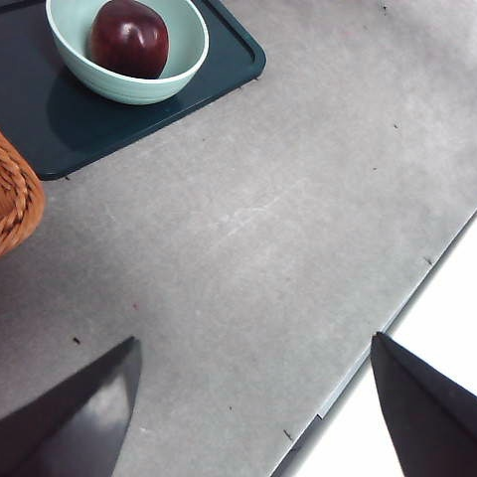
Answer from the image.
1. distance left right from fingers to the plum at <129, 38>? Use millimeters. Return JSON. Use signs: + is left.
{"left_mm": 97}
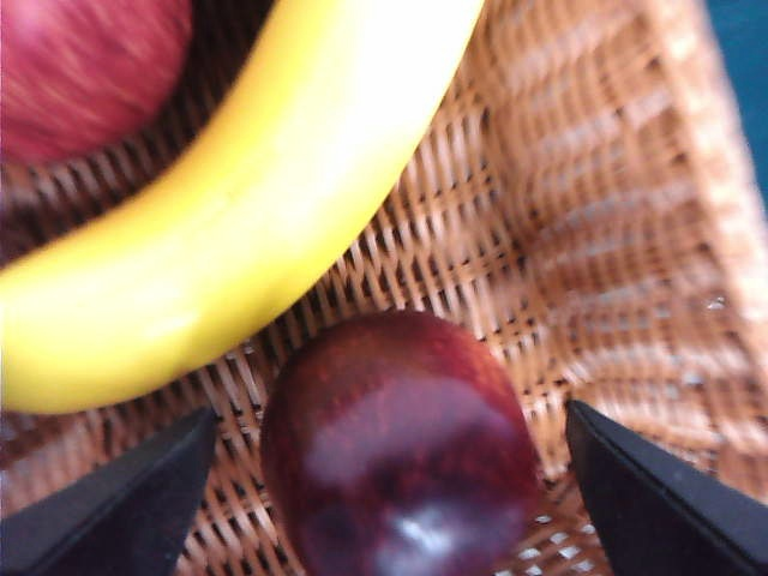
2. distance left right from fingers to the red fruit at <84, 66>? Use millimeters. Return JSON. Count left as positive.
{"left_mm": 57}
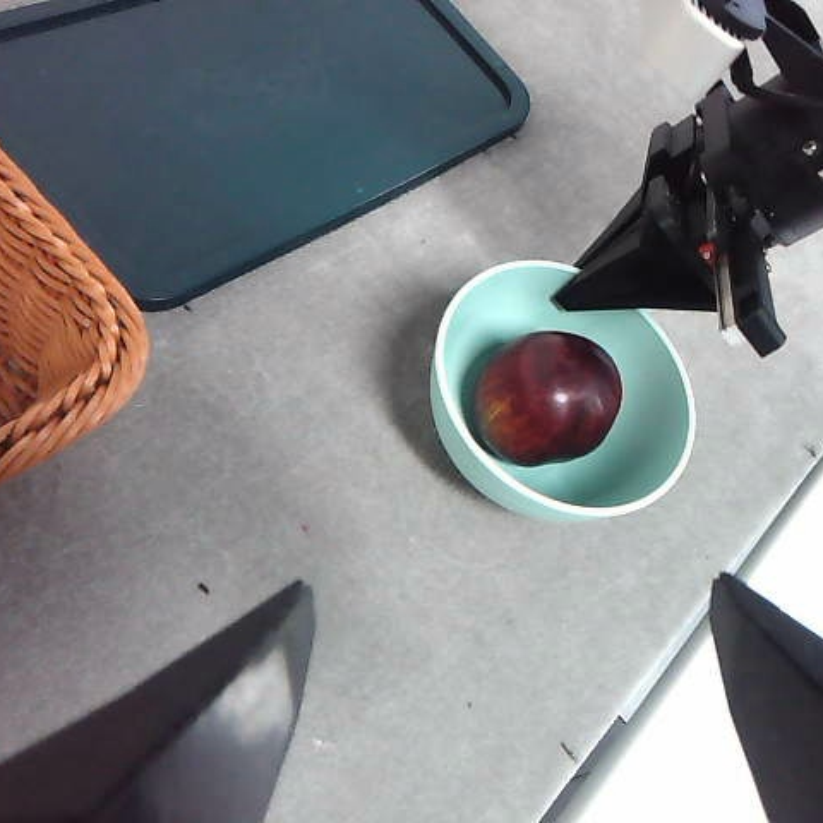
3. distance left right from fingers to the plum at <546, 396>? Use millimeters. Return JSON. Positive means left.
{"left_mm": -12}
